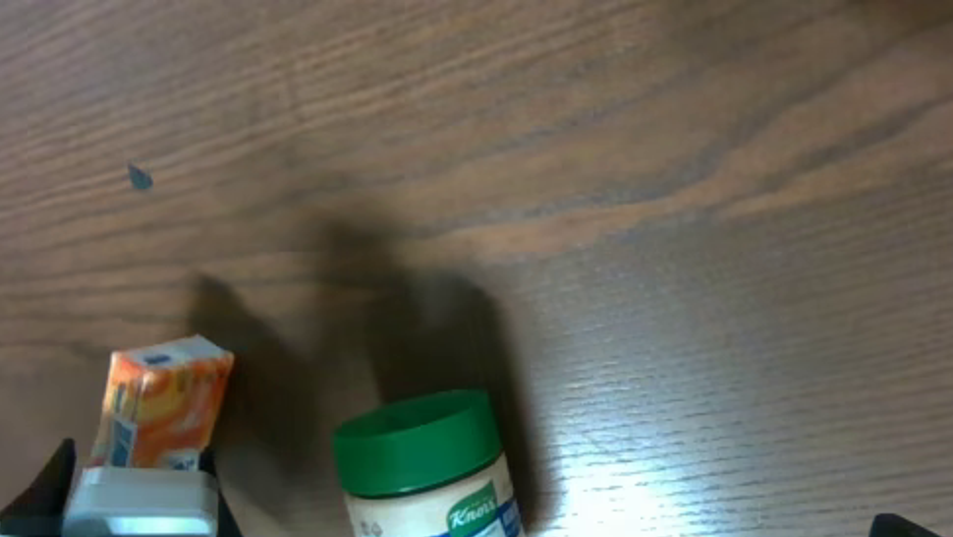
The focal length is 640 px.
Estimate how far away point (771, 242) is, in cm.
24.0
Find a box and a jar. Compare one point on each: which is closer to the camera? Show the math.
Box: at (169, 376), depth ≈ 28.2 cm
Jar: at (419, 453), depth ≈ 23.1 cm
Depths: 23.1 < 28.2
Answer: jar
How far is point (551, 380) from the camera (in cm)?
27.5
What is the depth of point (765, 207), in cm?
23.8
